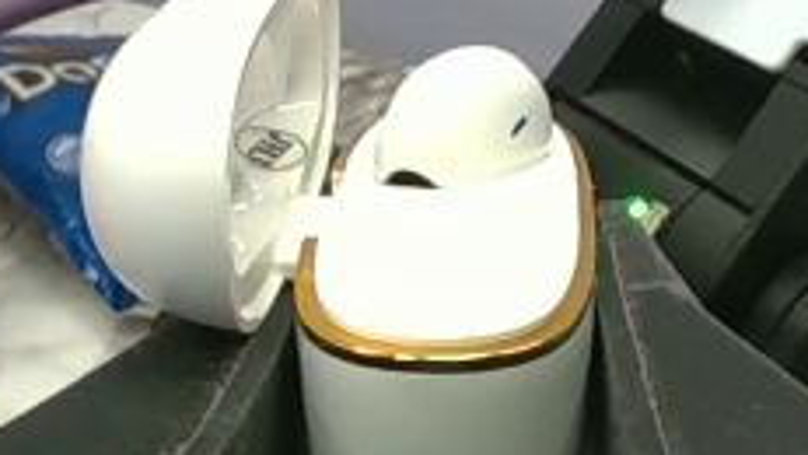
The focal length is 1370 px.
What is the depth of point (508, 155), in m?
0.121
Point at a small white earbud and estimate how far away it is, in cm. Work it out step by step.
Position in the image: (470, 117)
Edges: (383, 117), (550, 117)
Size in pixels = 550 - 383 = 167 px
Actual size ≈ 1.5 cm
Distance from the camera = focal length · actual size / size in pixels = 1370 · 1.5 / 167 = 12.3 cm
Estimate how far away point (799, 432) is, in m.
0.085
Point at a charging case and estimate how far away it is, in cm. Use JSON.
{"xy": [438, 299], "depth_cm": 10.0}
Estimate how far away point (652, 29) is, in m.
0.288
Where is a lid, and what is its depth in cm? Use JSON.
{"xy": [208, 134], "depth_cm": 9.6}
